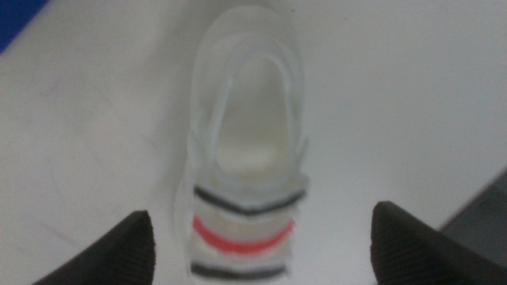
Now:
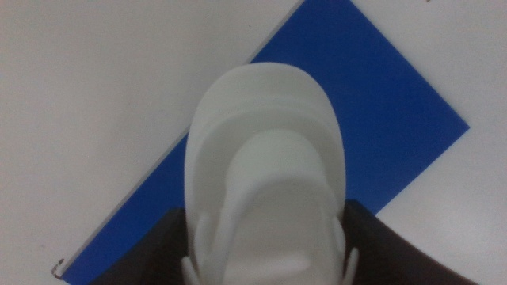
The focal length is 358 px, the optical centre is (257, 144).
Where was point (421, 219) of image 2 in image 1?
out of view
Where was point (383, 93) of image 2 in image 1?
out of view
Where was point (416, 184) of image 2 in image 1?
out of view
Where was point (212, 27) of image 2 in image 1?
out of view
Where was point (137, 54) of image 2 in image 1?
out of view
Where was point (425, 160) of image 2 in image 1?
out of view
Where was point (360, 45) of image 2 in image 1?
out of view
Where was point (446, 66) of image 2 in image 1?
out of view
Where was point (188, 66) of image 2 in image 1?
out of view
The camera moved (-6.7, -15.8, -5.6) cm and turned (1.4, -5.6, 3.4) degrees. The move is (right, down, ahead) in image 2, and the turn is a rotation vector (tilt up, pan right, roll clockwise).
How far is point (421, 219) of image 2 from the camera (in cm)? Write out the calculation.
In image 1: out of view, so can't triangulate
Depth ≈ 18.5 cm
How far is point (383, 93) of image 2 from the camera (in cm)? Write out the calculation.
In image 1: out of view, so can't triangulate
Depth ≈ 16.9 cm
